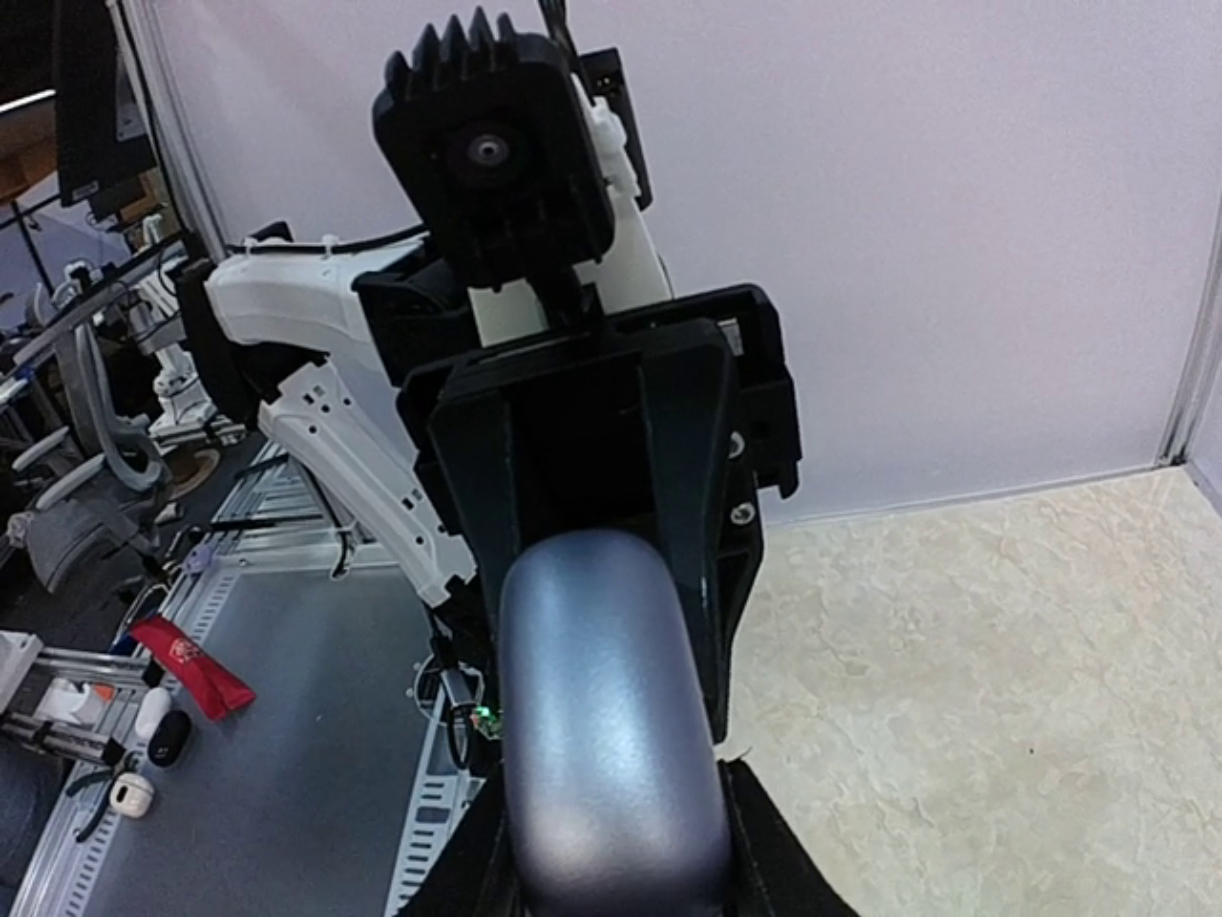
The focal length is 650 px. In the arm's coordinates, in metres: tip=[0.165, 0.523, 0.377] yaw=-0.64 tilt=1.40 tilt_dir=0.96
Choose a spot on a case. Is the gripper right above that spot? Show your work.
Case: at (611, 726)
Where the gripper would land: (621, 792)
Offset right in the picture ≈ 0.005 m
Offset up in the picture ≈ -0.009 m, after correcting for the viewing angle (in raw pixels, the point is above the landing spot)
Picture right, in the arm's axes = (cos(yaw), sin(yaw)) = (cos(-0.64), sin(-0.64)) = (0.802, -0.597)
Picture up, in the arm's axes = (-sin(yaw), cos(yaw)) = (0.597, 0.802)
Move = offset right * picture right + offset up * picture up = 0.005 * (0.802, -0.597) + (-0.009) * (0.597, 0.802) = (-0.001, -0.010) m
Goal = tip + move = (0.165, 0.523) + (-0.001, -0.010) = (0.164, 0.513) m
Length of the move = sqrt((-0.001)^2 + (-0.010)^2) = 0.010 m
Lined up (within 0.02 m)? 0.010 < 0.02, so yes
